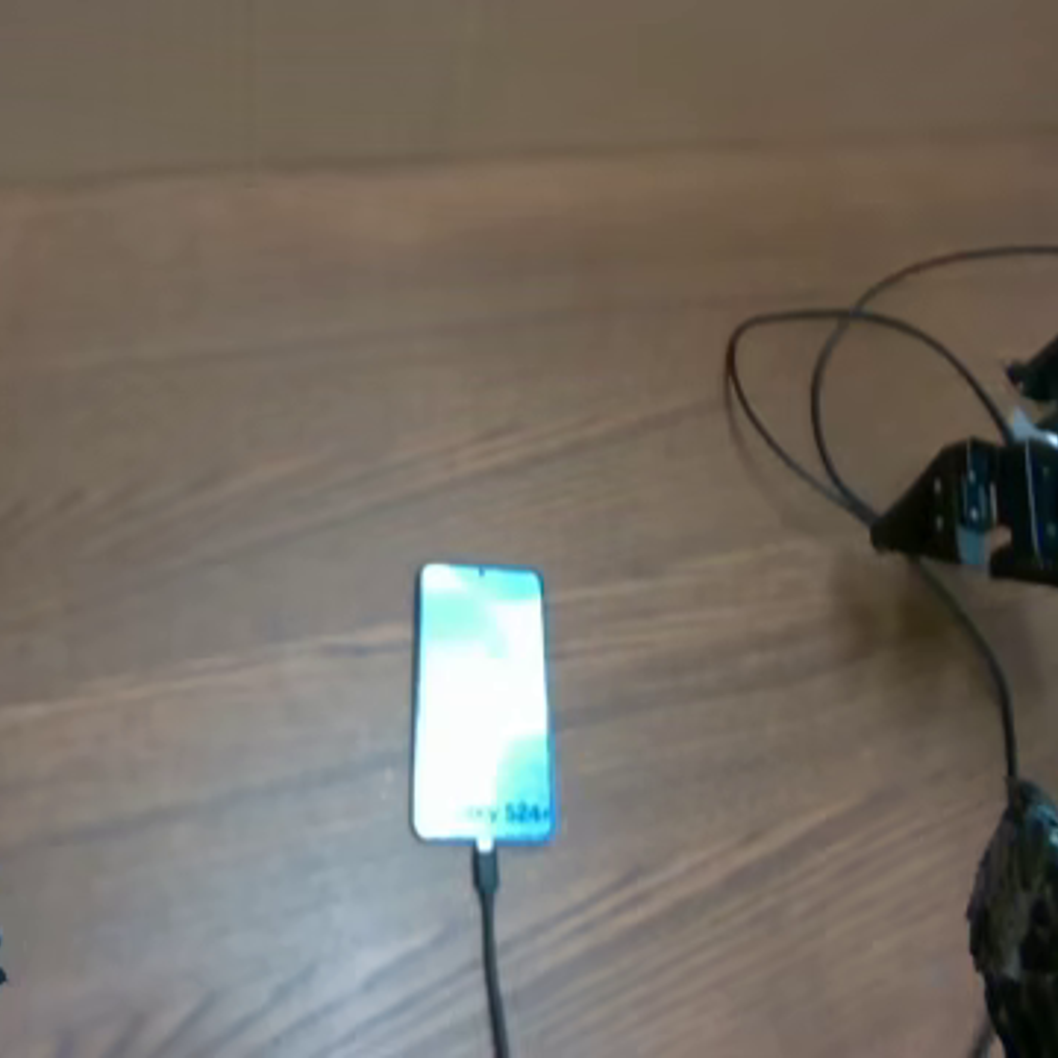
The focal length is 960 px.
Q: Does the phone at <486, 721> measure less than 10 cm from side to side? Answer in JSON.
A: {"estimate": true}
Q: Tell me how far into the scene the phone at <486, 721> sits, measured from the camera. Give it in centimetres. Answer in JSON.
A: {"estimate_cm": 52.5}
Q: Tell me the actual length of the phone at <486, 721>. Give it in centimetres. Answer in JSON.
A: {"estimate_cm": 15.5}
